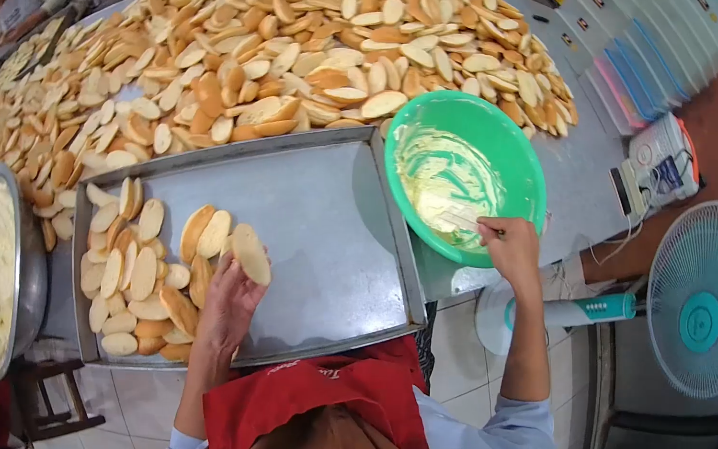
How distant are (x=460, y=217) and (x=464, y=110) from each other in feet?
0.747

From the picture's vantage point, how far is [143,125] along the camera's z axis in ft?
1.456

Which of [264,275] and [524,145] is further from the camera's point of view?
[524,145]

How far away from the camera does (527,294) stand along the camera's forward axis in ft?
1.035

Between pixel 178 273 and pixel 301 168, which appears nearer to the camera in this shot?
pixel 178 273

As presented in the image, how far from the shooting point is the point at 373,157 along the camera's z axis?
0.554 m

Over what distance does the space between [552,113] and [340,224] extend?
24.85 inches

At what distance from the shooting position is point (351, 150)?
1.825 feet

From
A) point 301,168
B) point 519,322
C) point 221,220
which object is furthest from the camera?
point 301,168

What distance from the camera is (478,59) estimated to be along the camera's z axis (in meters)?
0.574

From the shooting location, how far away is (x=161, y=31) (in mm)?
499

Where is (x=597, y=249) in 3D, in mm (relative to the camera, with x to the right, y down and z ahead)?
(996, 117, 922)

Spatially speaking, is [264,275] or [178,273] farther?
[178,273]

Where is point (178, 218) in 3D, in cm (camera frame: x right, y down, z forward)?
(-31.9, -0.8, 45.5)

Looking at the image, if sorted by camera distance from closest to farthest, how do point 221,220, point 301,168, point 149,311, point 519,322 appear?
1. point 519,322
2. point 149,311
3. point 221,220
4. point 301,168

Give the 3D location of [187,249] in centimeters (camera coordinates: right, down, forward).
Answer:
(-28.4, 4.6, 43.2)

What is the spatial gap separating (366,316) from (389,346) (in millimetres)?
71

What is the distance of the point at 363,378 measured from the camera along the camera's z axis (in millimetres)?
276

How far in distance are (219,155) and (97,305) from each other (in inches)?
14.39

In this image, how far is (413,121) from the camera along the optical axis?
48.2cm

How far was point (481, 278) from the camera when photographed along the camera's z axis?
0.528 m

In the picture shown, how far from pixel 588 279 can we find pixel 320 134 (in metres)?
1.623

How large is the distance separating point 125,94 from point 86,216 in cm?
31.1
